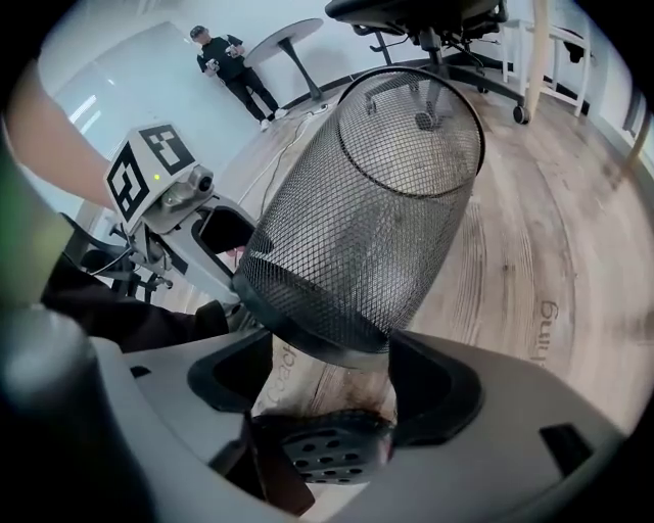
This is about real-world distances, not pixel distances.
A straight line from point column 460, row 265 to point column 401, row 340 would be 209 mm long.
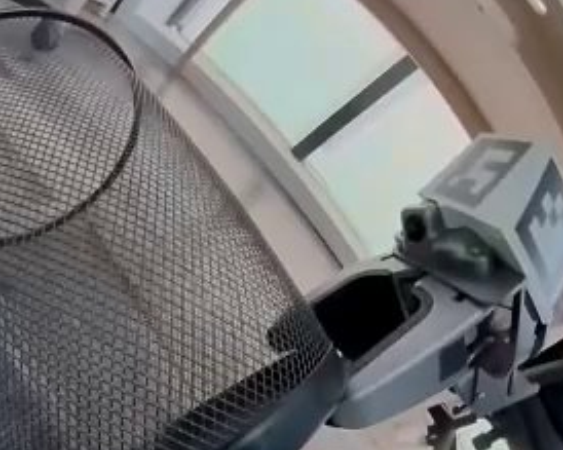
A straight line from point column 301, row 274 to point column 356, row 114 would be 924 mm long.
